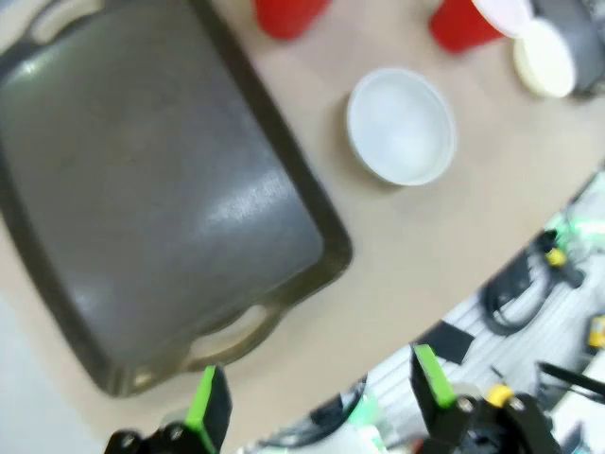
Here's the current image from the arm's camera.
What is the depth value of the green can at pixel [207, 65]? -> I can't answer that: there isn't a green can in the photo.
